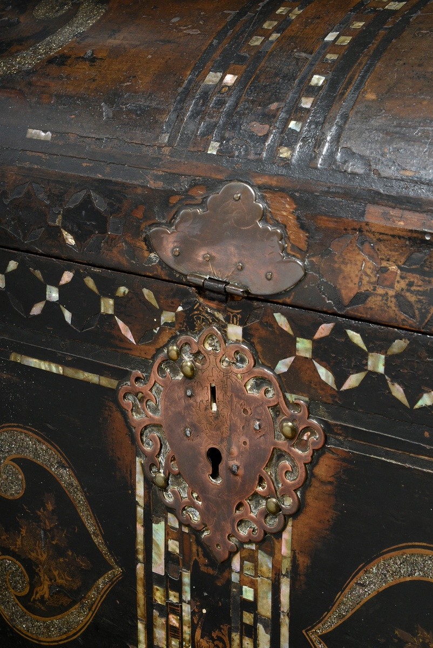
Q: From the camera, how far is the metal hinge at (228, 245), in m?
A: Approximately 0.686 meters
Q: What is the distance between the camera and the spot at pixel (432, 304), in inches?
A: Approximately 25.0 inches
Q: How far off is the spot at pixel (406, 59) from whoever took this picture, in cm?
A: Approximately 68.2 centimeters
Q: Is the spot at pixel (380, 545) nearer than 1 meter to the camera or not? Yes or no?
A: Yes
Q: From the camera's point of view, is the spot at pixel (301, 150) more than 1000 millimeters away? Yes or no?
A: No
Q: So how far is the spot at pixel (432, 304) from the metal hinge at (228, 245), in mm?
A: Approximately 117 millimeters
